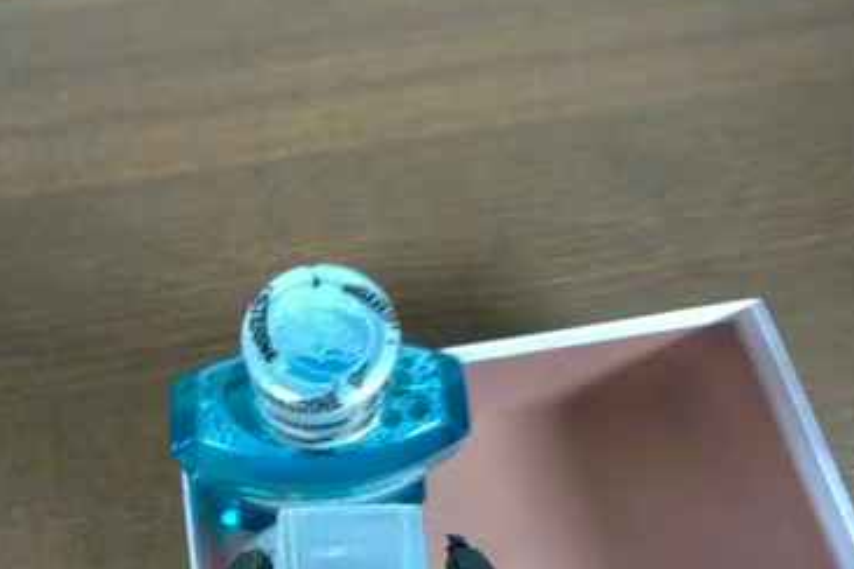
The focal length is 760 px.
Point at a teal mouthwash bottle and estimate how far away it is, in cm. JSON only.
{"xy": [316, 395], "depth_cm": 14.7}
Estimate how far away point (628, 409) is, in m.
0.312
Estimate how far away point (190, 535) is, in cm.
21.4
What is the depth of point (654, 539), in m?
0.304
